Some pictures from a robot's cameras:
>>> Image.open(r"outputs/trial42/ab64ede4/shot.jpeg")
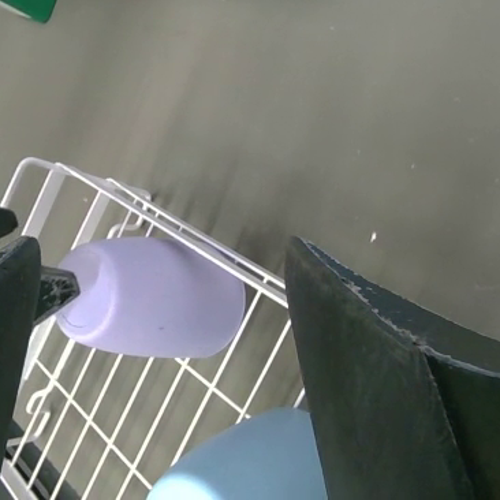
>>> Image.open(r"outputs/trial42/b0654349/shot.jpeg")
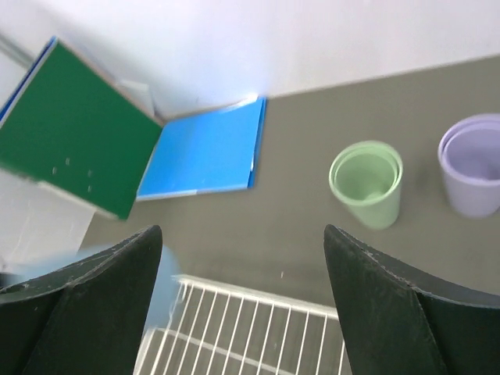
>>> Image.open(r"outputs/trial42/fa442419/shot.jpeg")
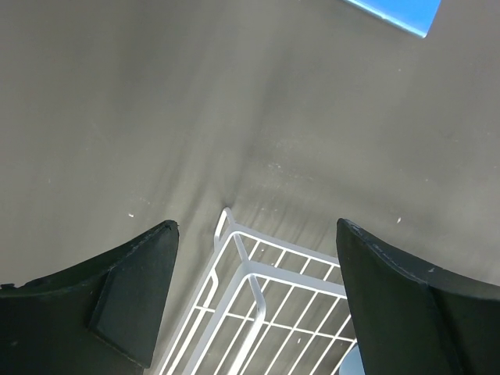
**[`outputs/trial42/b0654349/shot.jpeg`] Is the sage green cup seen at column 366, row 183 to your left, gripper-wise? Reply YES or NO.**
NO

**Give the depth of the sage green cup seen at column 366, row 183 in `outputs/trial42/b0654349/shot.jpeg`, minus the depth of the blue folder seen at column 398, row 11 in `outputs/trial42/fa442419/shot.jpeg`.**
9.1 inches

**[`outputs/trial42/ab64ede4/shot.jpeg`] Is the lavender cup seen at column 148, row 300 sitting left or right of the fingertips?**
left

